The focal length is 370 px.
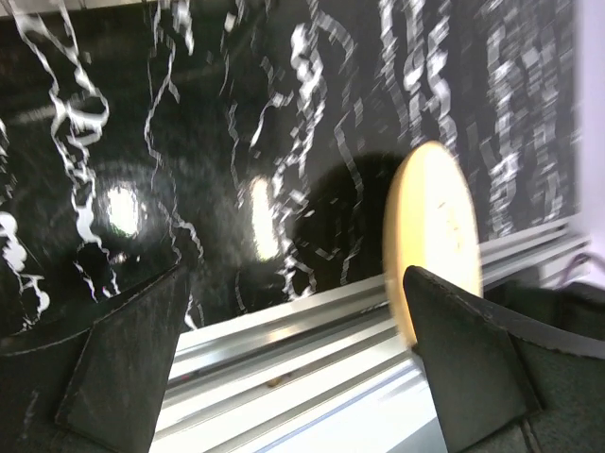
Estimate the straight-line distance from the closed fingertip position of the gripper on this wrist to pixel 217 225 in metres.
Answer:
0.109

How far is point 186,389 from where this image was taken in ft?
0.782

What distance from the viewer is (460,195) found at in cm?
36.8

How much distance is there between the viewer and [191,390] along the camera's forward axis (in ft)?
0.784

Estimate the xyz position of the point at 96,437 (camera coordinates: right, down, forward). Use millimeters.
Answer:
(-47, 47, 83)

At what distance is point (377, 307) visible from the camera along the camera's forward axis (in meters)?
0.338

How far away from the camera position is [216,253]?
0.241 m

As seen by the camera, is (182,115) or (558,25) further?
(558,25)

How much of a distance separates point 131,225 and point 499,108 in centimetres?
44.3

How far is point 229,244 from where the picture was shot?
0.809 feet

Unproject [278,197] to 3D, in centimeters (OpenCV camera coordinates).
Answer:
(-1.8, -2.3, 26.8)

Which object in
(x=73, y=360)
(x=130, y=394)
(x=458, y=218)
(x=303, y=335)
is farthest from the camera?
(x=458, y=218)

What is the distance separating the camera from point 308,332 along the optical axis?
0.979ft

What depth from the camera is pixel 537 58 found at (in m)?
0.508

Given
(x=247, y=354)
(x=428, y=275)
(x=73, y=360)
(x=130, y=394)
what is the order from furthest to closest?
(x=247, y=354) > (x=428, y=275) > (x=130, y=394) > (x=73, y=360)

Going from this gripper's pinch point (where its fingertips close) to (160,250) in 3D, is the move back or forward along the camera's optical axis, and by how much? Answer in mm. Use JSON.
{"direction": "forward", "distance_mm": 71}

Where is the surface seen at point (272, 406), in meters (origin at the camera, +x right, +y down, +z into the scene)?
(-0.023, 0.131, 0.273)

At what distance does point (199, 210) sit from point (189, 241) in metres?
0.020

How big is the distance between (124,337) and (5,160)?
0.140 metres

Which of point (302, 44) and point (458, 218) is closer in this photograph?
point (302, 44)

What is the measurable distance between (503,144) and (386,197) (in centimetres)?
23.0

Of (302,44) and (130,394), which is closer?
(130,394)

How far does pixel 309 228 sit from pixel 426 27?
9.57 inches

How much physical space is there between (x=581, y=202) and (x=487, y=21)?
392 millimetres

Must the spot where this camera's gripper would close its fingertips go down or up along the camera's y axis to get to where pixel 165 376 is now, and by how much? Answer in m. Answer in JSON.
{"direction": "down", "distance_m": 0.031}

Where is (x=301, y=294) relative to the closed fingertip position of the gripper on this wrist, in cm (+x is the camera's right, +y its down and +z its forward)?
(0.0, 3.1, 13.5)

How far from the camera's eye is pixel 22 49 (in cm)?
17.7
